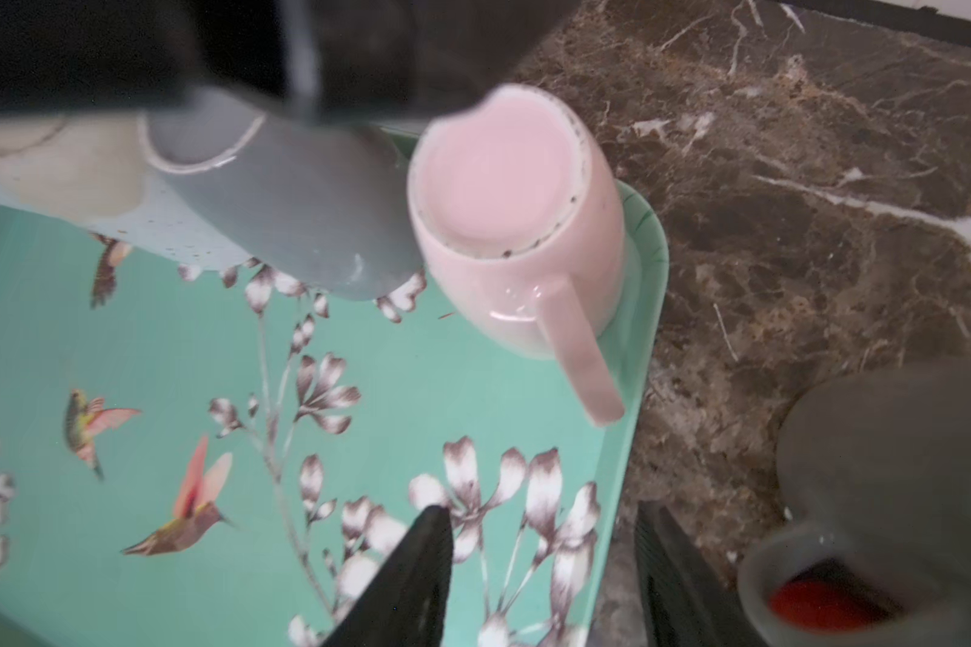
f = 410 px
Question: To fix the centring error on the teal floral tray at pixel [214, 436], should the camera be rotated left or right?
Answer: Left.

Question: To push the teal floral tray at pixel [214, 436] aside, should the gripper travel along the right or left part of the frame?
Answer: Left.

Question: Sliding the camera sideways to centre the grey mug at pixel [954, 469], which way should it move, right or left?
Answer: Right.

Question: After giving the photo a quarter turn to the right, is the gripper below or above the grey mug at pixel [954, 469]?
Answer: Above.

